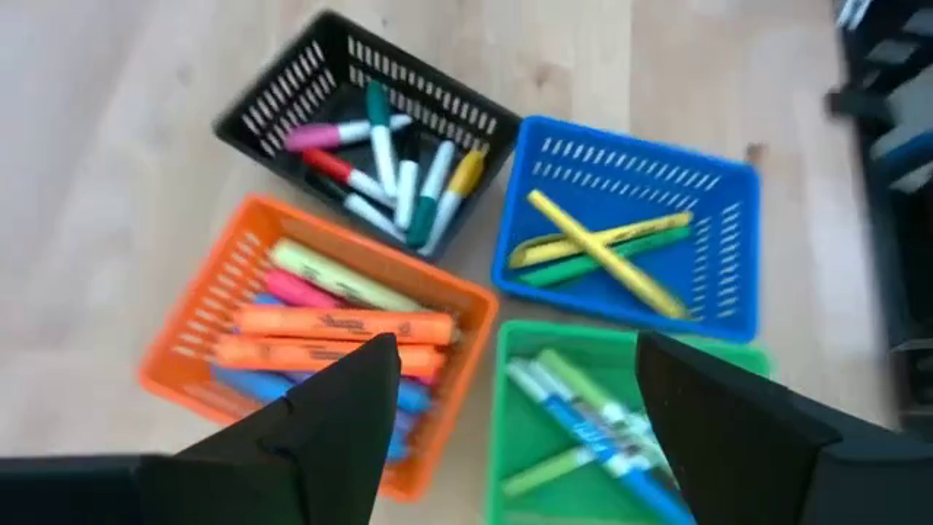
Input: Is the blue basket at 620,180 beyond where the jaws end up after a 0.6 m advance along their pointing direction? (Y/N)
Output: N.
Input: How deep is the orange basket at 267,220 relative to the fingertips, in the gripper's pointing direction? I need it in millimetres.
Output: 164 mm.
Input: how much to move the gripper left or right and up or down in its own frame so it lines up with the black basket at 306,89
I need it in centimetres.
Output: 12.0 cm left, 6.0 cm up.
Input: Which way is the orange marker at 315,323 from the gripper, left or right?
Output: Left.
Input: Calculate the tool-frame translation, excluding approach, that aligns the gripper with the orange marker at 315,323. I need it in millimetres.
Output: 96 mm left, 62 mm down.
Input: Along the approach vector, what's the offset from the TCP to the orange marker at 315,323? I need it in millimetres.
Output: 137 mm.
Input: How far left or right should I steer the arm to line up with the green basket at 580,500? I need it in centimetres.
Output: 5.5 cm right.
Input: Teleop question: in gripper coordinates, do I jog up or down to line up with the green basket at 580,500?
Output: Down.
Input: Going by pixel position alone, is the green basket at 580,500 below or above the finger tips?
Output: Below.
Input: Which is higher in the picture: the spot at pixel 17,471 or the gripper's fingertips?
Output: The gripper's fingertips.
